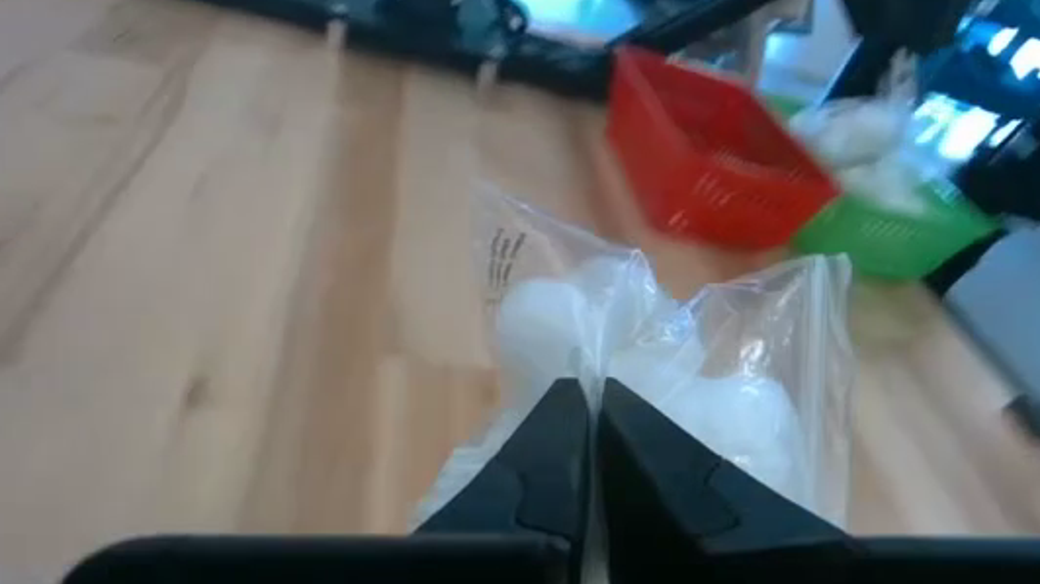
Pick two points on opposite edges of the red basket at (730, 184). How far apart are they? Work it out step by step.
Physical span ≈ 16.0 cm
Edge pixels: (616, 73), (784, 242)
Span in pixels = √((784 - 616)² + (242 - 73)²) = 238 px
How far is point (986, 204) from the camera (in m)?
0.626
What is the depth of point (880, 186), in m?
0.387
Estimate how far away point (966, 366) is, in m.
0.378
